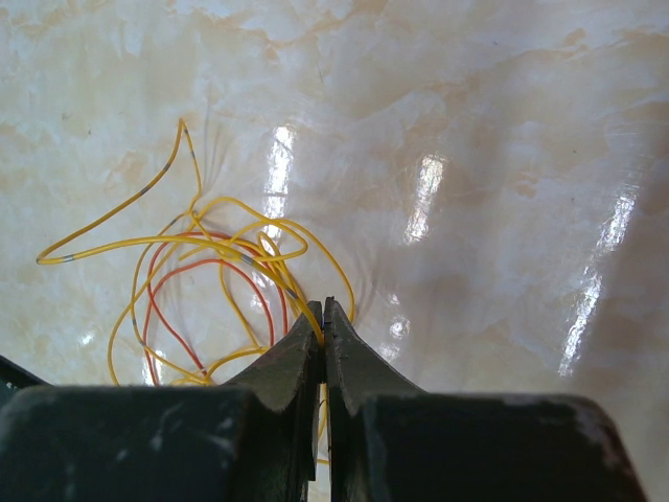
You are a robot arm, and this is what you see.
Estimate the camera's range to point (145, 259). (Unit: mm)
roughly 242 mm

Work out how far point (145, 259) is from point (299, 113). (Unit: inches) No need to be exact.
roughly 5 in

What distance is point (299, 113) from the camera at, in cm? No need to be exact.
roughly 19 cm

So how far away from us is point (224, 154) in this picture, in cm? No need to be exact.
roughly 21 cm

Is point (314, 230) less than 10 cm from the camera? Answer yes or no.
no

